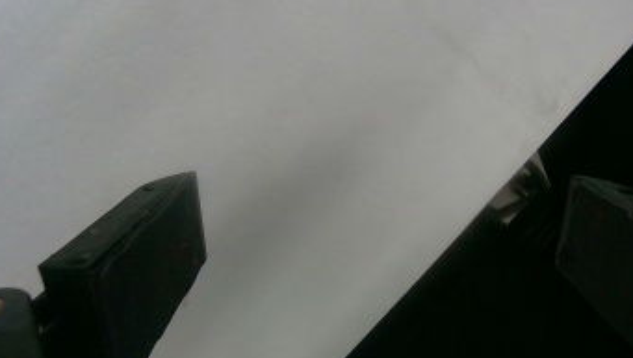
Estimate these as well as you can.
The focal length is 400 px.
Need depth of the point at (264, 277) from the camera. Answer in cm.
Around 20.7 cm.

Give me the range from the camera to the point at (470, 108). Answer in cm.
Around 21.1 cm.

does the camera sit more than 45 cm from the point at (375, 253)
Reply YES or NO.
NO.

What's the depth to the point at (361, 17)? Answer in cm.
Around 19.4 cm.

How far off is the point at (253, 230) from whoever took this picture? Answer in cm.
Around 20.3 cm.

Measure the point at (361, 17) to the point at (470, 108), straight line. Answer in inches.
Around 3.0 in.

